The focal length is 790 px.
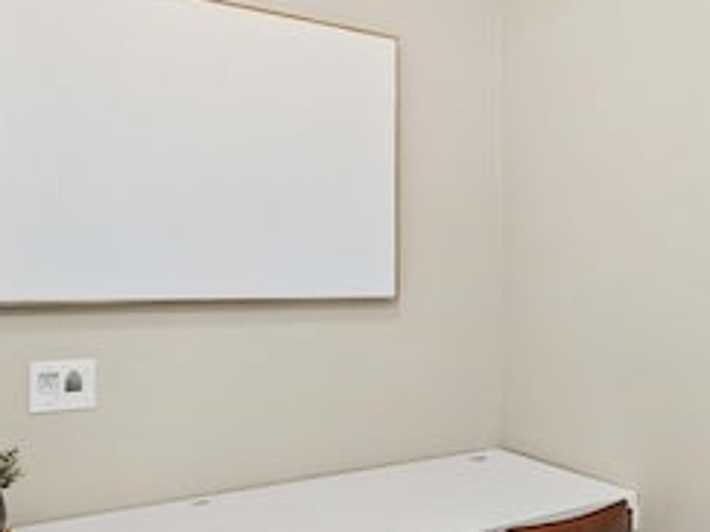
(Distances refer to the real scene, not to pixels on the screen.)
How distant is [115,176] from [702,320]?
141 centimetres

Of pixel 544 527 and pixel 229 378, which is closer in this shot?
pixel 544 527

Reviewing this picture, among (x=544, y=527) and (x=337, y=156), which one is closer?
(x=544, y=527)

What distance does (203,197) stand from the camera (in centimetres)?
208

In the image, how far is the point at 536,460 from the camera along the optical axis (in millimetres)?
2286

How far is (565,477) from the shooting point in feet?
6.81

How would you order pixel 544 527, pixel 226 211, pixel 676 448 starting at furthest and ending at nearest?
pixel 226 211 > pixel 676 448 > pixel 544 527

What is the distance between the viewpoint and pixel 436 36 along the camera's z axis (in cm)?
243

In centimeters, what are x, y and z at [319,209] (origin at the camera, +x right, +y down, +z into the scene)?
(-7, -15, 222)

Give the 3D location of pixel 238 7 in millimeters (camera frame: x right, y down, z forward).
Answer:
(-266, -651, 2130)

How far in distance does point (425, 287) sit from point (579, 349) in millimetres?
516

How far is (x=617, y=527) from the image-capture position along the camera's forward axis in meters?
1.55

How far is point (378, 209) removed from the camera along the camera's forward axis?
7.50ft

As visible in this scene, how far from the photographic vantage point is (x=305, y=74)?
2205 millimetres

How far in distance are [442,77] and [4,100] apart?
3.79 feet

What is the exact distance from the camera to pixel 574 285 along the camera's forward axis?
2161 millimetres

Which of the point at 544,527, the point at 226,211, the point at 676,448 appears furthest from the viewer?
the point at 226,211

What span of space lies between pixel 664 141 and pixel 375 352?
1.01 metres

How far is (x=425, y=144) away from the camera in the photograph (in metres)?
2.40

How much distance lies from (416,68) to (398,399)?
984 mm

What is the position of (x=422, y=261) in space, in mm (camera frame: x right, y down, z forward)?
(223, -12, 2396)

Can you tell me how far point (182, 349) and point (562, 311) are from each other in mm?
1016

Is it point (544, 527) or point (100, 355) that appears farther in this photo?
point (100, 355)
